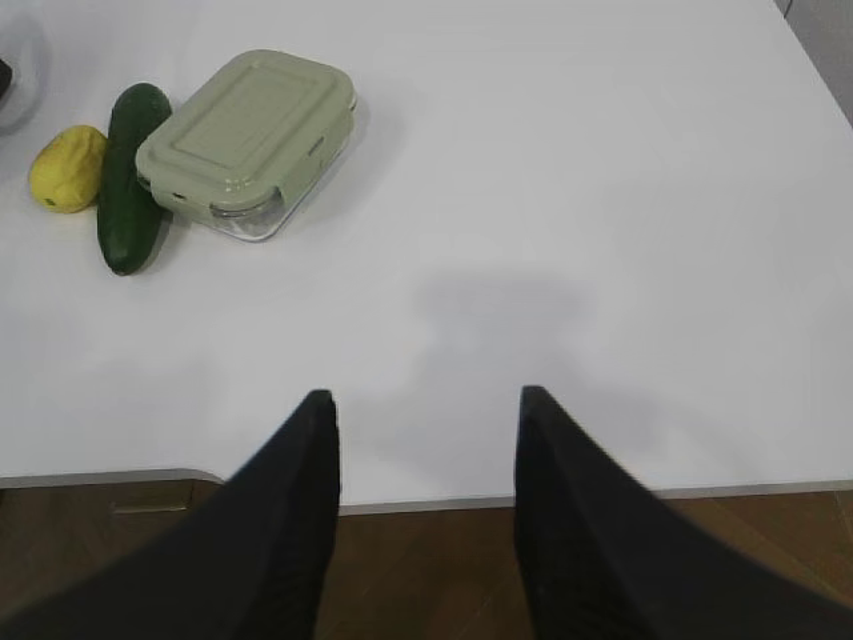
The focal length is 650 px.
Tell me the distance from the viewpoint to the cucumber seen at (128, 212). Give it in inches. 16.3 in
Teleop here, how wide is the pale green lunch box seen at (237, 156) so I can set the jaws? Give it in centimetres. 14.0 cm
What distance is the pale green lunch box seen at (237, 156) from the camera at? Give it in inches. 15.8 in
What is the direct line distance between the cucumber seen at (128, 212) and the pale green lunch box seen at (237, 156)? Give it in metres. 0.081 m
